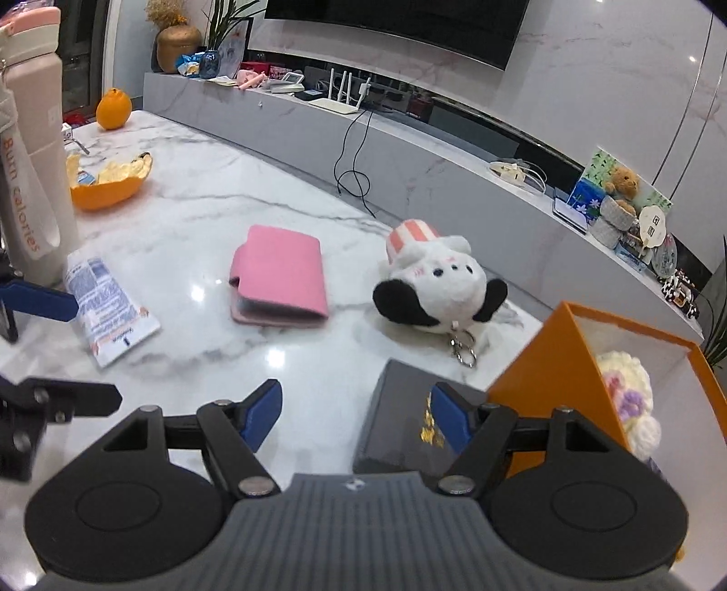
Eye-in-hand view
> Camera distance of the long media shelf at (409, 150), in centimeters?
113.0 centimetres.
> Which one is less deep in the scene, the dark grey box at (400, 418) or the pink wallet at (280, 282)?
The dark grey box.
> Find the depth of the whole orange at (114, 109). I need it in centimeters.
45.6 centimetres.
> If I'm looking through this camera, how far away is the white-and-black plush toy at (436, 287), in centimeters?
25.0 centimetres.
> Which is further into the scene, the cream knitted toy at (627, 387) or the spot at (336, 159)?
The spot at (336, 159).
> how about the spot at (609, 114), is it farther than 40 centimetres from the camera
Yes.
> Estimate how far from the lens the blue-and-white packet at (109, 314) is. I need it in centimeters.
20.3 centimetres.
